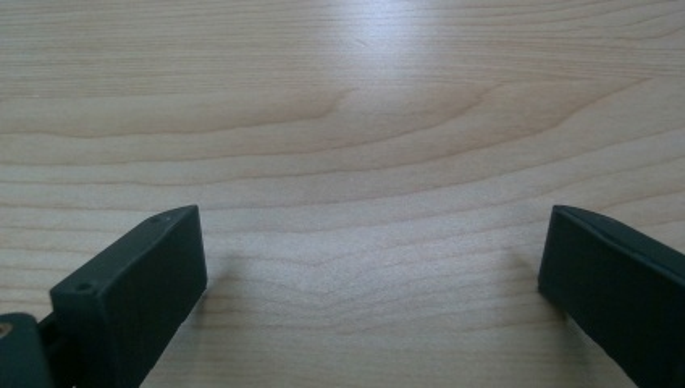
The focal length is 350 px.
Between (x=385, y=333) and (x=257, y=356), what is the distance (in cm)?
3.4

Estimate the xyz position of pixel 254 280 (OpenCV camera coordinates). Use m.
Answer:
(-0.025, 0.025, 0.100)

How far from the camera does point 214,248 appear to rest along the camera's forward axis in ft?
0.343

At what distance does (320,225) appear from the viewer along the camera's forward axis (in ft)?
0.351

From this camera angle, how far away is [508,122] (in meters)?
0.123

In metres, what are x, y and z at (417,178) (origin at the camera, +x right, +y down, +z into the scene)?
(0.024, -0.005, 0.113)

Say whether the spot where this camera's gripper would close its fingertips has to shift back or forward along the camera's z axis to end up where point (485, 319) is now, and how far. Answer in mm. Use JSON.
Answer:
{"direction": "back", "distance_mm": 19}

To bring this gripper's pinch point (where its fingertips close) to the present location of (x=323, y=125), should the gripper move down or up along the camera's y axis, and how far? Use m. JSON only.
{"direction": "up", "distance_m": 0.031}

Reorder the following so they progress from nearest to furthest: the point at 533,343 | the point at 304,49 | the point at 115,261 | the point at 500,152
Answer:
the point at 115,261
the point at 533,343
the point at 500,152
the point at 304,49

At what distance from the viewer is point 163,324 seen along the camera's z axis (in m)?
0.069

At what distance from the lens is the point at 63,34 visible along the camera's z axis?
0.503 ft

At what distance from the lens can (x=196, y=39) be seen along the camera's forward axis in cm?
14.8

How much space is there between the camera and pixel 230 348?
0.301 ft

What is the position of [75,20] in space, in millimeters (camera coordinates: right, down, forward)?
(-121, -78, 158)

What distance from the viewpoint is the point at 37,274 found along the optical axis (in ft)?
0.337

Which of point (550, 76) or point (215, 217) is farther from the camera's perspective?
point (550, 76)

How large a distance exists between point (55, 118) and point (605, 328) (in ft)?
0.587

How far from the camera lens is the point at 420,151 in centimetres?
11.8

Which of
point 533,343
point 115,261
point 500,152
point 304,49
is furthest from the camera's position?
point 304,49

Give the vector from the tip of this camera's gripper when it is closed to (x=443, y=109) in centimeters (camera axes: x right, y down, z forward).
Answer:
(2.8, -3.7, 1.4)

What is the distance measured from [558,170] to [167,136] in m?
0.133

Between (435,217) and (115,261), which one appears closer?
(115,261)

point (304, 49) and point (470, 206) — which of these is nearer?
point (470, 206)

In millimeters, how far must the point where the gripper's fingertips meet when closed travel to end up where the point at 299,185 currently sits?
24

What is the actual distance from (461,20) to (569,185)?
0.083 m

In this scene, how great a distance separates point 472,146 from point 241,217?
7.9cm

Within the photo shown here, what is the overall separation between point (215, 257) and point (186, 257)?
0.027 meters
